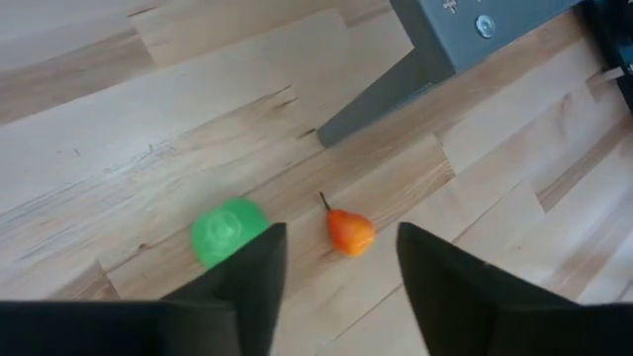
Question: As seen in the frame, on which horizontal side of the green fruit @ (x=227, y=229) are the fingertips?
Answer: Right.

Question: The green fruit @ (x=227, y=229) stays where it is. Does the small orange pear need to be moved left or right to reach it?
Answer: Left.

